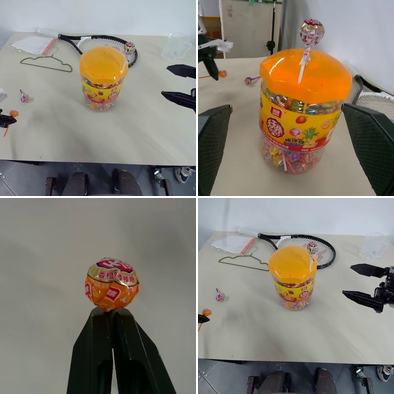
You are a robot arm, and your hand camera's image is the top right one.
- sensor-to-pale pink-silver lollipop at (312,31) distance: 16.4 centimeters
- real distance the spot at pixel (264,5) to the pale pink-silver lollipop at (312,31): 109.8 centimeters
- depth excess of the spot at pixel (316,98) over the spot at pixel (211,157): 13.8 centimeters
